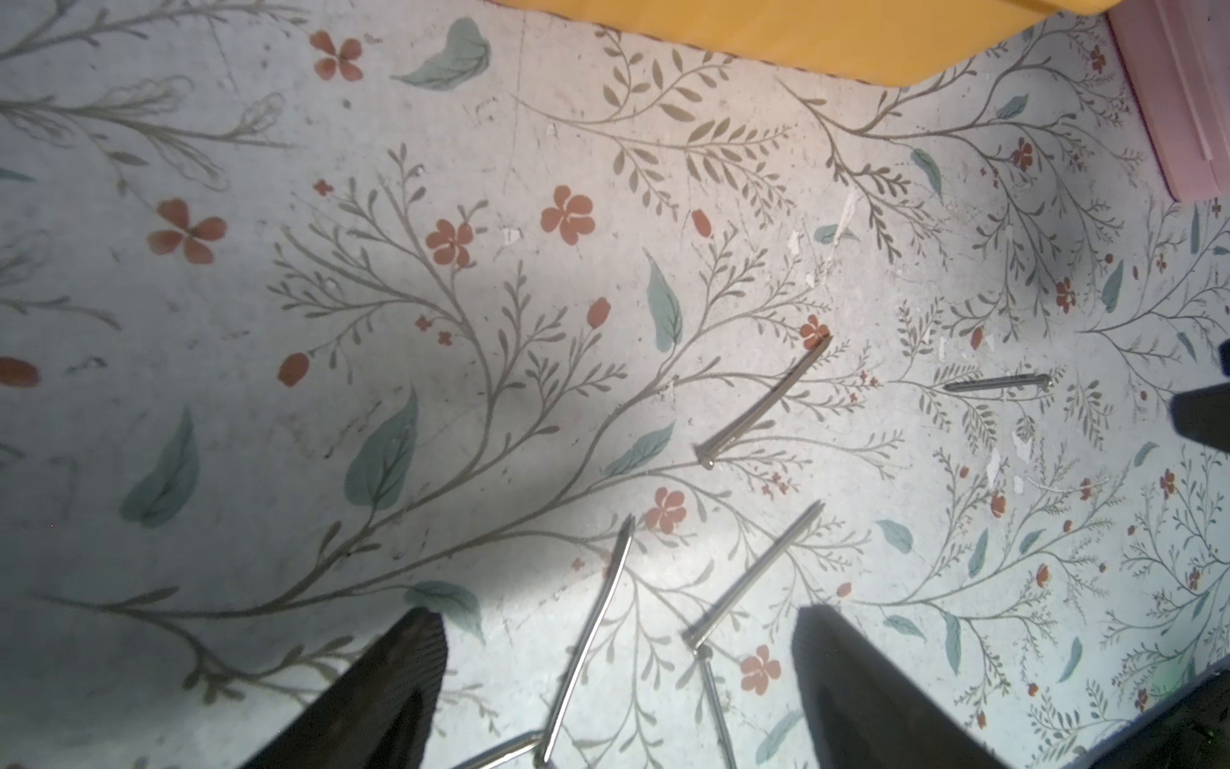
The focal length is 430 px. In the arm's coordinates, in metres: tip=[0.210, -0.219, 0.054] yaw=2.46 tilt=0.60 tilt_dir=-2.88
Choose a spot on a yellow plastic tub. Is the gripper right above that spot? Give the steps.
Yellow plastic tub: pixel (877, 41)
Going straight down, the gripper lands at: (564, 559)
Error right in the picture ≈ 0.096 m
Error up in the picture ≈ 0.156 m
Picture right, in the arm's axes = (cos(yaw), sin(yaw)) = (cos(2.46), sin(2.46)) = (-0.777, 0.630)
Picture up, in the arm's axes = (-sin(yaw), cos(yaw)) = (-0.630, -0.777)
Move = error right × picture right + error up × picture up = 0.096 × (-0.777, 0.630) + 0.156 × (-0.630, -0.777) = (-0.173, -0.061) m
New position = tip + move = (0.210, -0.219) + (-0.173, -0.061) = (0.037, -0.280) m
Length of the move = √((-0.173)² + (-0.061)²) = 0.183 m
Lined up (within 0.02 m)? 0.183 ≥ 0.02, so no
